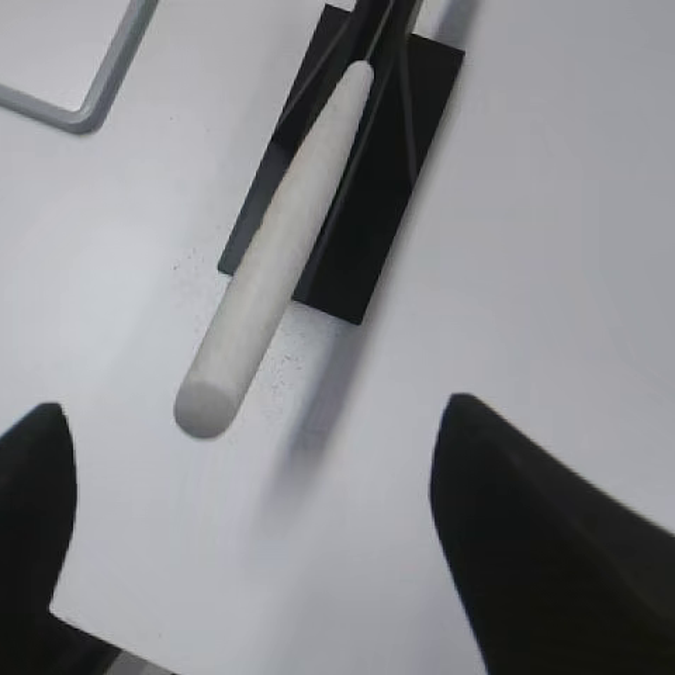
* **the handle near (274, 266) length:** 13.1 centimeters
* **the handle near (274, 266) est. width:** 1.8 centimeters
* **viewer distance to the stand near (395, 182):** 34.9 centimeters
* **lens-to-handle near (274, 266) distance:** 20.4 centimeters
